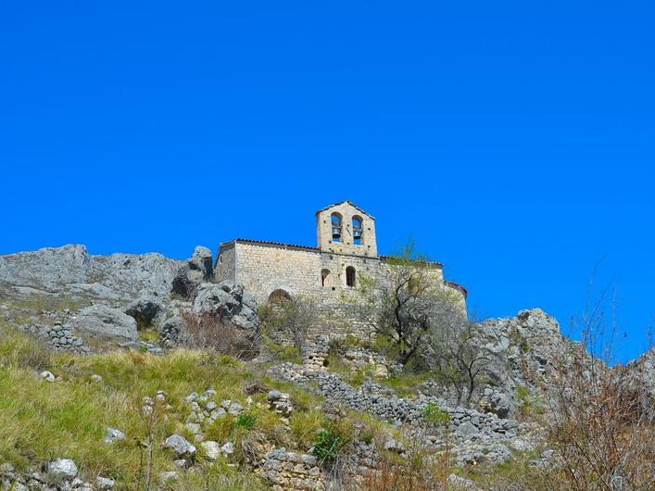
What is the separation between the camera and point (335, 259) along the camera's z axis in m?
37.9

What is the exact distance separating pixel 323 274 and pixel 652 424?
90.8ft

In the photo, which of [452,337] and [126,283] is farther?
[126,283]

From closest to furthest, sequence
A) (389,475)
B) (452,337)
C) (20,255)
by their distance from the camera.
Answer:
(389,475)
(452,337)
(20,255)

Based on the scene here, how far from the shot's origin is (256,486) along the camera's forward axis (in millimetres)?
10945

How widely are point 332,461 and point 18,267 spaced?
2545cm

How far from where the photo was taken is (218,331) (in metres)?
24.4

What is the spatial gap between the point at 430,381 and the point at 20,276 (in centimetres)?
1825

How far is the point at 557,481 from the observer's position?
936 centimetres

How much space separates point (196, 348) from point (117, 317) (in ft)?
23.6

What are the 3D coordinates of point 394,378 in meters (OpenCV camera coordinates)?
(2.51, 5.01, 27.55)

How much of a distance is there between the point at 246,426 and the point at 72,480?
3.37m

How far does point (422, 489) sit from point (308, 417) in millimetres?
4413

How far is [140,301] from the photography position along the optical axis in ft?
89.6

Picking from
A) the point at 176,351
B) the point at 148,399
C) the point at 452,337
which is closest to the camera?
the point at 148,399

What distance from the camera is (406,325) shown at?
31.7 m

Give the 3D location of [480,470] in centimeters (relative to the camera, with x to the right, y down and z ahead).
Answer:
(277, 407, 1321)

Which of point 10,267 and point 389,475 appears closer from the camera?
point 389,475

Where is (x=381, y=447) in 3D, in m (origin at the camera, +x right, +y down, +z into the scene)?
(0.77, 2.88, 10.42)

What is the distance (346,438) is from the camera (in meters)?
12.4

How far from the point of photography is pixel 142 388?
13404 millimetres

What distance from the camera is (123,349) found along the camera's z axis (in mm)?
19139

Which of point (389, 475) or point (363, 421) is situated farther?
point (363, 421)
